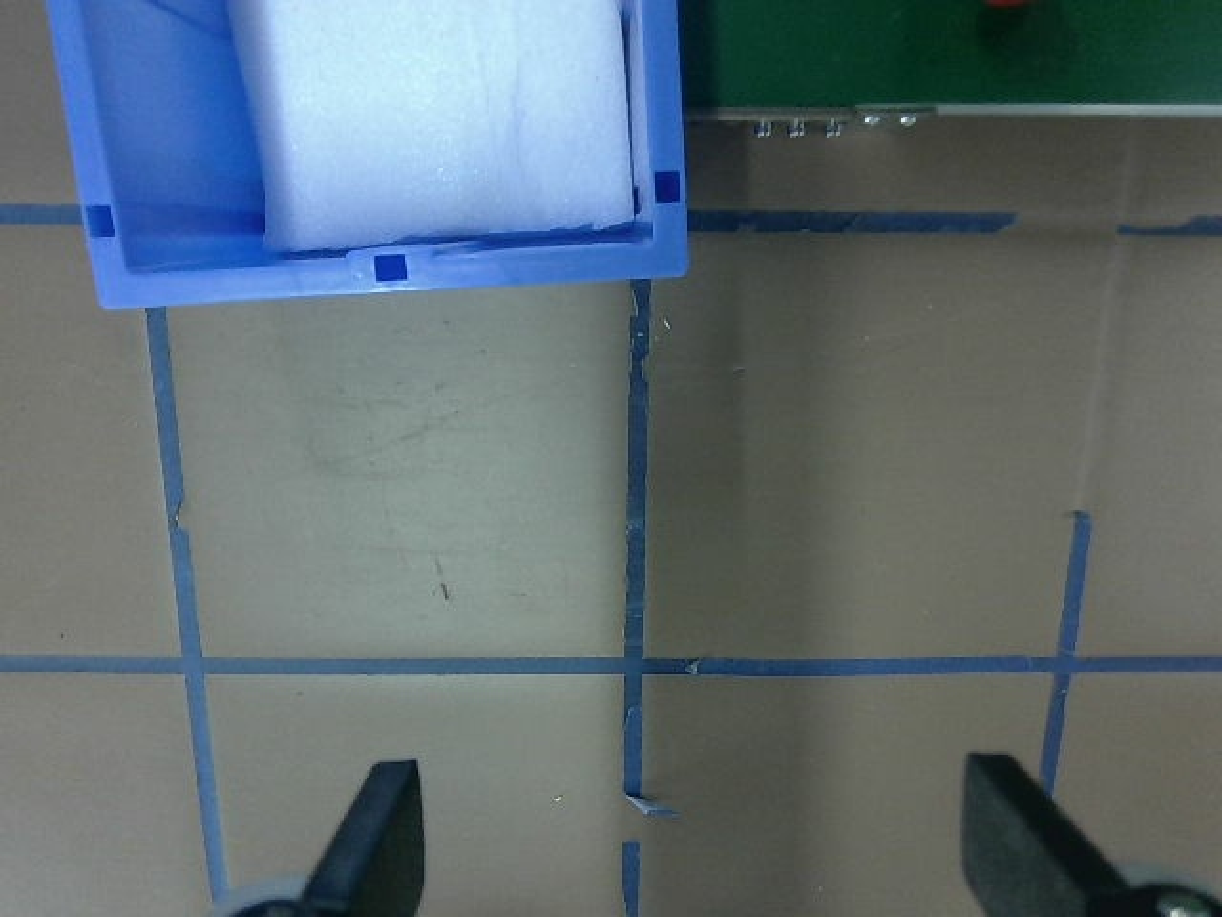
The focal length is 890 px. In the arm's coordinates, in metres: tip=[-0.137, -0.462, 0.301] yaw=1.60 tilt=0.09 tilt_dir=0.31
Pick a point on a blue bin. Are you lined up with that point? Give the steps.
Blue bin: pixel (155, 94)
Where the gripper would land: (629, 458)
Error right in the picture ≈ -0.174 m
Error up in the picture ≈ 0.161 m
Picture right, in the arm's axes = (cos(yaw), sin(yaw)) = (cos(1.60), sin(1.60)) = (-0.029, 1.000)
Picture up, in the arm's axes = (-sin(yaw), cos(yaw)) = (-1.000, -0.029)
Move = error right * picture right + error up * picture up = -0.174 * (-0.029, 1.000) + 0.161 * (-1.000, -0.029) = (-0.156, -0.179) m
Goal = tip + move = (-0.137, -0.462) + (-0.156, -0.179) = (-0.293, -0.641) m
Distance to move = sqrt((-0.156)^2 + (-0.179)^2) = 0.237 m
Lined up (within 0.02 m)? 0.237 >= 0.02, so no
